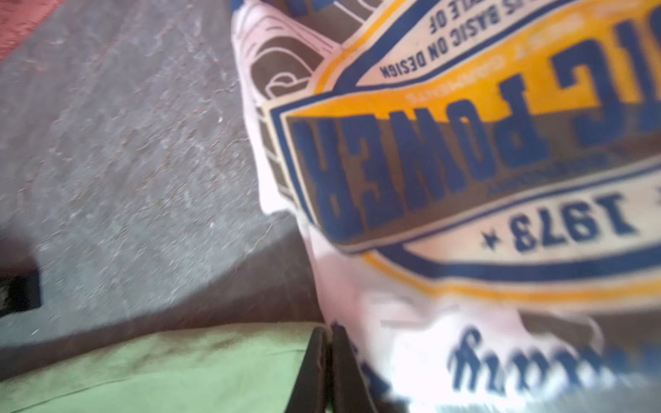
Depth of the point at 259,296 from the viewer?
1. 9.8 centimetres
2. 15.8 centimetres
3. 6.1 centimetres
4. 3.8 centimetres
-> 2
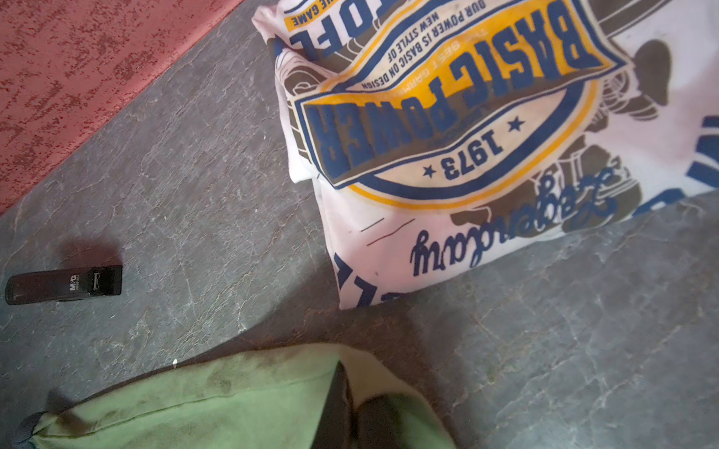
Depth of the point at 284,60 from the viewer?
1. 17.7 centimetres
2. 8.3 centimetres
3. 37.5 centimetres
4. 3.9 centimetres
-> 1
